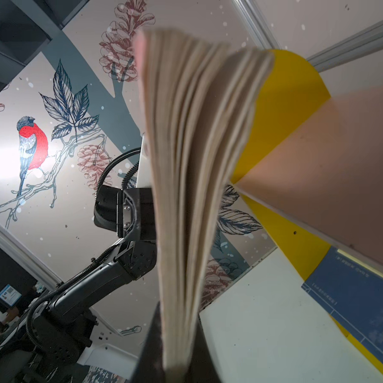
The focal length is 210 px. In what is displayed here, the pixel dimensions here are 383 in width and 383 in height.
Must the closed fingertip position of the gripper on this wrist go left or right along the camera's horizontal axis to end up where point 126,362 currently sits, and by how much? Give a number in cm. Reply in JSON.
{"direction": "left", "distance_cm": 13.4}

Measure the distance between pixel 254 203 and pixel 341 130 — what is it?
0.491ft

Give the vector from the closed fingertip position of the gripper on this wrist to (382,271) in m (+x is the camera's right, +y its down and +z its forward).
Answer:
(0.124, -0.004, 0.047)

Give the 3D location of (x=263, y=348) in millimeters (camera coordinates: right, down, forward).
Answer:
(179, 370, 566)

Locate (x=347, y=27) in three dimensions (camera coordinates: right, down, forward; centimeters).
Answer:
(33.7, -33.7, 49.5)

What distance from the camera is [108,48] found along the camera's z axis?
2.040 feet

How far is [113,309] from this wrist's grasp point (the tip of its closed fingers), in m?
0.86

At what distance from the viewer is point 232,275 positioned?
2.829ft

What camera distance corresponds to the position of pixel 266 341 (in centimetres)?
57.4

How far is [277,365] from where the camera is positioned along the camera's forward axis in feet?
1.70

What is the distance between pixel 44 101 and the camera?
0.62m

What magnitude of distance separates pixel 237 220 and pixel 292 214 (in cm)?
61.2

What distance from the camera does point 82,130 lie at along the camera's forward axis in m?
0.66

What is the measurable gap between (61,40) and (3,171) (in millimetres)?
418

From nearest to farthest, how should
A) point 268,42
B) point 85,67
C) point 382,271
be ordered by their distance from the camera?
point 382,271 → point 85,67 → point 268,42

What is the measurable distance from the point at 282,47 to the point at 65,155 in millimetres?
739

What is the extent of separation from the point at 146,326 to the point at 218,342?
0.34 m

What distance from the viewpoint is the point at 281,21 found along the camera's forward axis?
0.61m

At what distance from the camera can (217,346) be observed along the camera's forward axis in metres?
0.65

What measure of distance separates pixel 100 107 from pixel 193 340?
2.347ft

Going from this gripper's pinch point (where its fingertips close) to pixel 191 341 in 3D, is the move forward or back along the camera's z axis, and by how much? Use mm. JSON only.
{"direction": "back", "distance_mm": 27}

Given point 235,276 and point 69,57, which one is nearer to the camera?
point 69,57

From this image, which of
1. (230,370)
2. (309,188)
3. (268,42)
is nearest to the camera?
(309,188)

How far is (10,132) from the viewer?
618mm

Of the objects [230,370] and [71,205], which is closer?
[230,370]

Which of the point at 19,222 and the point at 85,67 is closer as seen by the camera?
the point at 85,67

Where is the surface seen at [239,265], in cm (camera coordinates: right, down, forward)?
(18.2, 26.6, 85.8)
